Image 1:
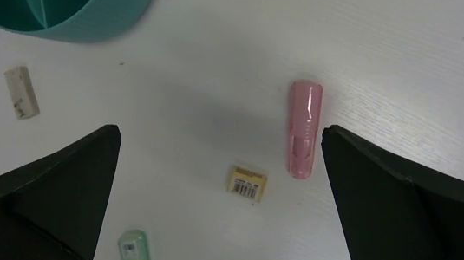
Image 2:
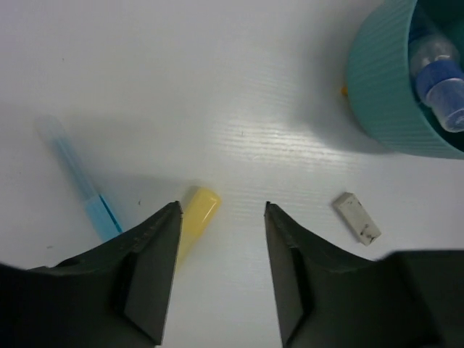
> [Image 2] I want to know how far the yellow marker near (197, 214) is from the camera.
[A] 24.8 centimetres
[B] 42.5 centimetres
A
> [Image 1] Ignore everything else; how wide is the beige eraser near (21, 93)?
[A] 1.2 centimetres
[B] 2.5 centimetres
B
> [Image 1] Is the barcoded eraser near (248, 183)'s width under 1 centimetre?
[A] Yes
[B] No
B
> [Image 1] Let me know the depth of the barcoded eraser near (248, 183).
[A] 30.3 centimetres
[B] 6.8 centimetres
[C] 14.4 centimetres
A
